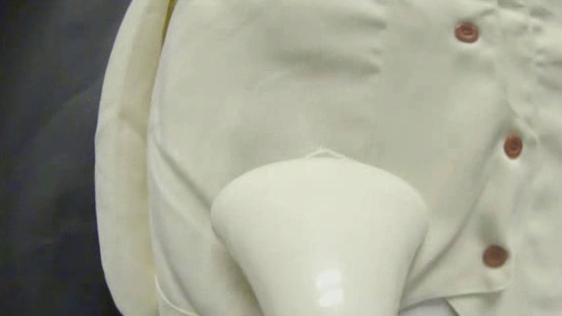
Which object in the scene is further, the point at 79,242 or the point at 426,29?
the point at 79,242

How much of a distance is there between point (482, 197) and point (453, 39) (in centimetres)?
10.5

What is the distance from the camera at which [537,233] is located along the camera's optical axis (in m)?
0.144

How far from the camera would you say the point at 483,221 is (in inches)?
5.94

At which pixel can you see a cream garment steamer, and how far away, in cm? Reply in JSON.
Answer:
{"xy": [323, 275], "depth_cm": 10.1}

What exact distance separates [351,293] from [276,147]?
8.9 centimetres

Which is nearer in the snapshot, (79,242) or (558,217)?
(558,217)

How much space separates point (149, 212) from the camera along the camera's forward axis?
0.186 metres

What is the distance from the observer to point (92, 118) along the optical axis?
33.9cm

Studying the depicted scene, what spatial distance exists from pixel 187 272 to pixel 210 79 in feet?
0.396

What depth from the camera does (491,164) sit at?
14.9 centimetres

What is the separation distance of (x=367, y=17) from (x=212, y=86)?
0.088m

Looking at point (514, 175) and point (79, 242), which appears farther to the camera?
point (79, 242)

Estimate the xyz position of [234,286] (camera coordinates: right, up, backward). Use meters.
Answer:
(-0.029, -0.079, -0.163)

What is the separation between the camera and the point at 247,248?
120 mm

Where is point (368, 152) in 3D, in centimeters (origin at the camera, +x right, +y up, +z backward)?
(4.3, 0.4, -15.5)

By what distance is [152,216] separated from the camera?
17.9 cm

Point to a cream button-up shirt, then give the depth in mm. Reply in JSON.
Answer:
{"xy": [337, 77], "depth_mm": 153}

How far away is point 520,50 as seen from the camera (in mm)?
140
